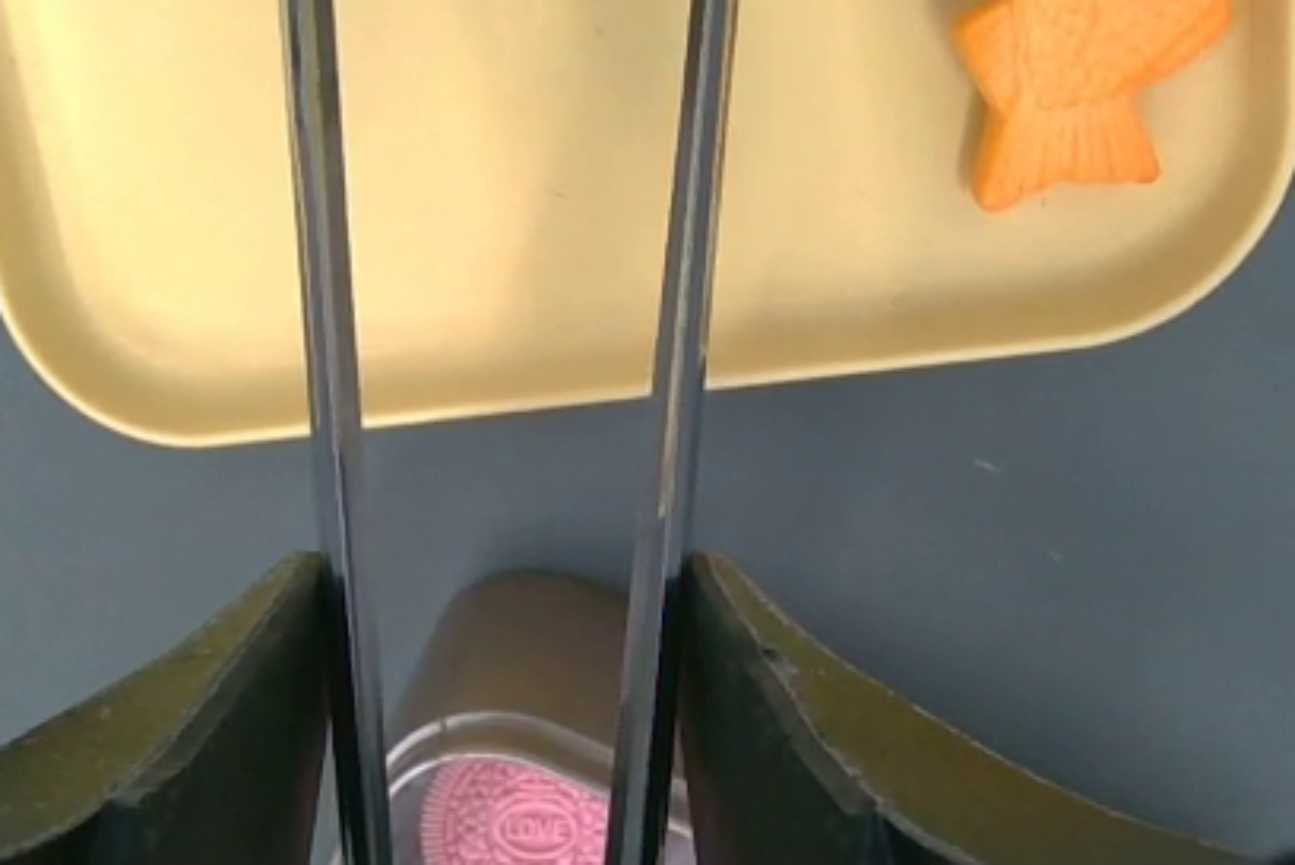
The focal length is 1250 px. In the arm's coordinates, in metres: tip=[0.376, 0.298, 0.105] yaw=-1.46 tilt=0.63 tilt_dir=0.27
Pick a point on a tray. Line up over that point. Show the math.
Tray: pixel (156, 115)
Going straight down, the gripper lands at: (557, 418)
Error right in the picture ≈ -0.073 m
Error up in the picture ≈ 0.051 m
Picture right, in the arm's axes = (cos(yaw), sin(yaw)) = (cos(-1.46), sin(-1.46)) = (0.111, -0.994)
Picture up, in the arm's axes = (-sin(yaw), cos(yaw)) = (0.994, 0.111)
Move = error right · picture right + error up · picture up = -0.073 · (0.111, -0.994) + 0.051 · (0.994, 0.111) = (0.043, 0.078) m
New position = tip + move = (0.376, 0.298) + (0.043, 0.078) = (0.419, 0.376) m
Length of the move = √(0.043² + 0.078²) = 0.089 m
Lined up before the move (within 0.02 m)? 0.089 ≥ 0.02, so no
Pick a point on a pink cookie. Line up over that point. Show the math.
Pink cookie: pixel (520, 850)
Going straight down, the gripper lands at: (557, 418)
Error right in the picture ≈ -0.004 m
Error up in the picture ≈ -0.084 m
Picture right, in the arm's axes = (cos(yaw), sin(yaw)) = (cos(-1.46), sin(-1.46)) = (0.111, -0.994)
Picture up, in the arm's axes = (-sin(yaw), cos(yaw)) = (0.994, 0.111)
Move = error right · picture right + error up · picture up = -0.004 · (0.111, -0.994) + (-0.084) · (0.994, 0.111) = (-0.084, -0.005) m
New position = tip + move = (0.376, 0.298) + (-0.084, -0.005) = (0.292, 0.293) m
Length of the move = √((-0.084)² + (-0.005)²) = 0.084 m
Lined up before the move (within 0.02 m)? 0.084 ≥ 0.02, so no
